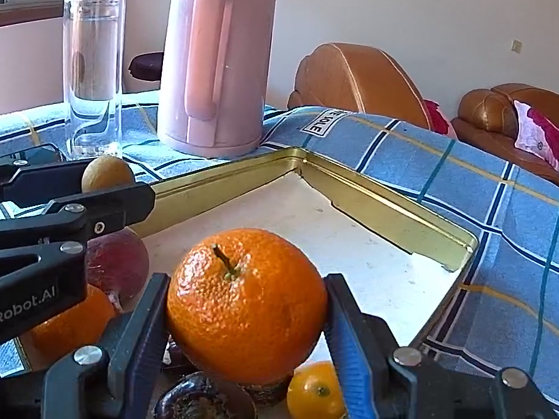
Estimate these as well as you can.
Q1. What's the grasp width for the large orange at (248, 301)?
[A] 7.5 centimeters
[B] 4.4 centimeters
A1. [B] 4.4 centimeters

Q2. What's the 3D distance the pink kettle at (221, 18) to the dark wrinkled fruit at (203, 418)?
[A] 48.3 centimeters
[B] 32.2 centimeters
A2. [B] 32.2 centimeters

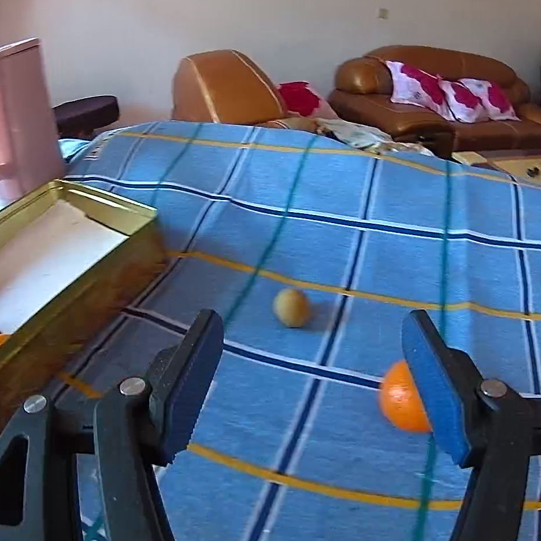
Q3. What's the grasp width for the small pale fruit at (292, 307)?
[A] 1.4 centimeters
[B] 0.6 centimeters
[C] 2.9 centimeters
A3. [C] 2.9 centimeters

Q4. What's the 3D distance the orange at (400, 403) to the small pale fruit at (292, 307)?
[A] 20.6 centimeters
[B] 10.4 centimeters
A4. [B] 10.4 centimeters

